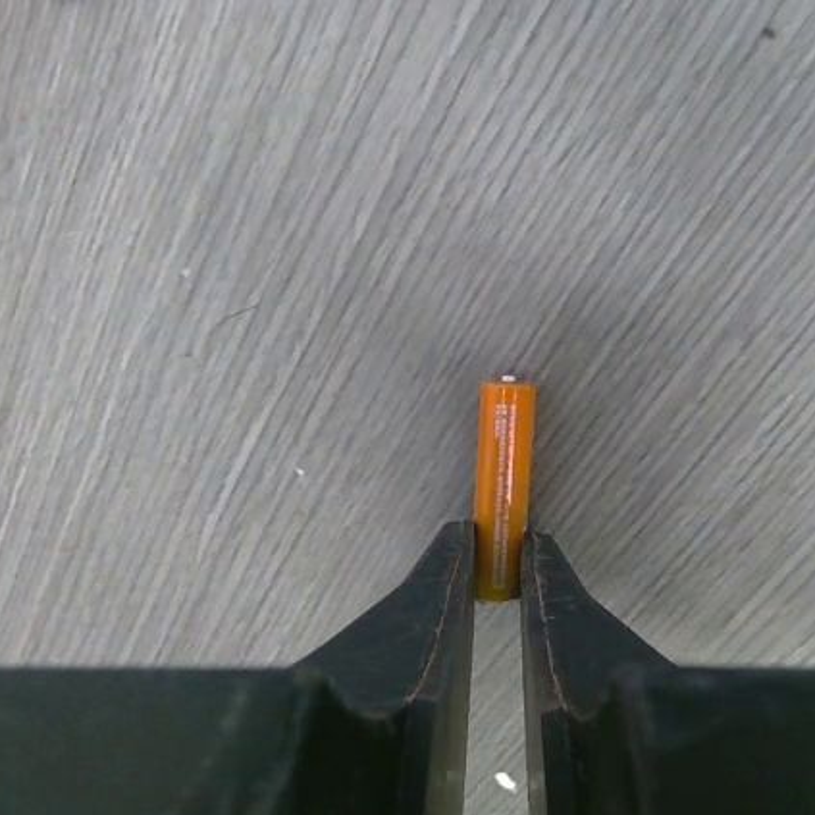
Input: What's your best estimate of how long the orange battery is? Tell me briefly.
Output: End to end, the orange battery spans about 0.043m.
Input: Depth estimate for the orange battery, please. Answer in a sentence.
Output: The distance between the camera and the orange battery comes out to 0.140m.
